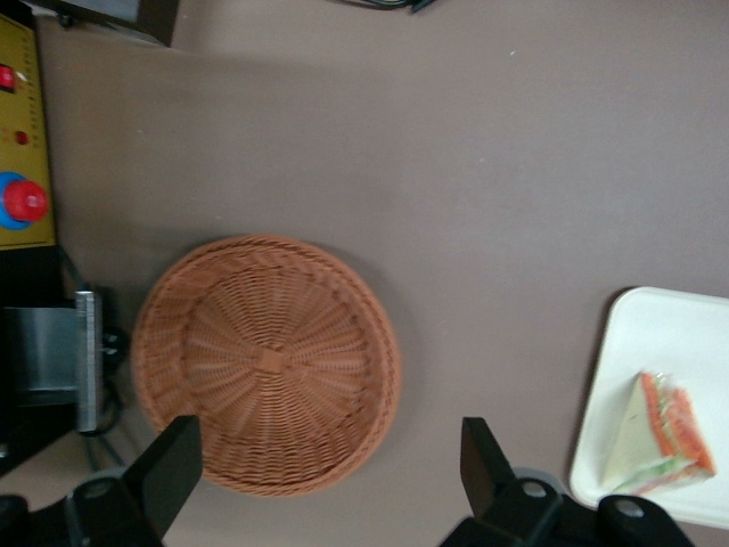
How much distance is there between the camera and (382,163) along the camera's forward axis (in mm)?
484

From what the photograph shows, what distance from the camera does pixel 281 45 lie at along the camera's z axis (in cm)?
47.2

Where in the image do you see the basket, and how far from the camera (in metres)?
[269,364], 0.506 metres

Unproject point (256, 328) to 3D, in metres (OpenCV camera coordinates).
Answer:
(-0.125, 0.056, 0.500)

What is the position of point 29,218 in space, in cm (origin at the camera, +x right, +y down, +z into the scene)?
(-34.4, -6.2, 44.6)

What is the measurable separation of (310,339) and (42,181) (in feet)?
1.116

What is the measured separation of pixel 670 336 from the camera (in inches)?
19.33

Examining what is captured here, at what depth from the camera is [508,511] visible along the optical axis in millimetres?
95

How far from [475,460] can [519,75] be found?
44.8 cm

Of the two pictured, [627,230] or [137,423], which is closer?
[627,230]

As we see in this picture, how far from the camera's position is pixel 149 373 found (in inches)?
19.18

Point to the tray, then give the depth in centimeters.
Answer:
(671, 332), 49.0 centimeters

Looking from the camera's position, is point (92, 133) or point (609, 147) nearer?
point (609, 147)

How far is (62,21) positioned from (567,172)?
568 mm

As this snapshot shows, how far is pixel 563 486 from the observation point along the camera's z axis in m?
0.530

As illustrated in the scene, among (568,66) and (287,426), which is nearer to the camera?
(568,66)

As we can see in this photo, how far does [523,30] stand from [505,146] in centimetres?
11.8

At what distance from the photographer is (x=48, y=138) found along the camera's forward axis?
500mm

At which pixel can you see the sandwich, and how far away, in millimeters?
(660, 433), 432 millimeters

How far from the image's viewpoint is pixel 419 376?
519 mm
